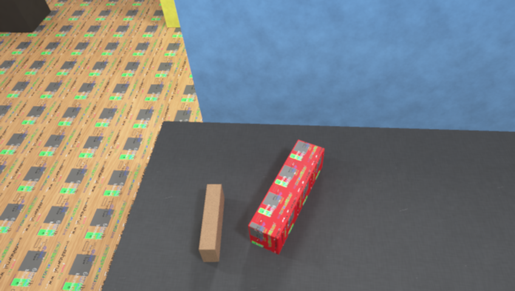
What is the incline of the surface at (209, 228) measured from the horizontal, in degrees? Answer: 0°
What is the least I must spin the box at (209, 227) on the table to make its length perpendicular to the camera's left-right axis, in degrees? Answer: 5°
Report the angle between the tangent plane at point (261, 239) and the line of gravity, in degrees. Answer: 0°
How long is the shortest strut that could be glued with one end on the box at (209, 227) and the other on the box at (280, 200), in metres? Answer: 0.056 m
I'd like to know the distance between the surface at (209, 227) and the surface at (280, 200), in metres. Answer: 0.134 m
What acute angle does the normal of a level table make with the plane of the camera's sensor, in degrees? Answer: 49°
